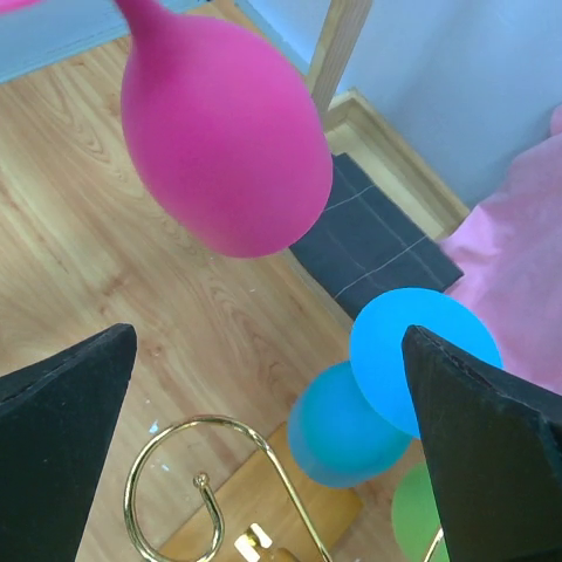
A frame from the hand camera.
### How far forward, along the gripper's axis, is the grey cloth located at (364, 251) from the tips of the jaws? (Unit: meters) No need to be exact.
Looks like 0.31 meters.

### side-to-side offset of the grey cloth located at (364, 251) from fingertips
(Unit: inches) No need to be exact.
Around 4 inches to the right.

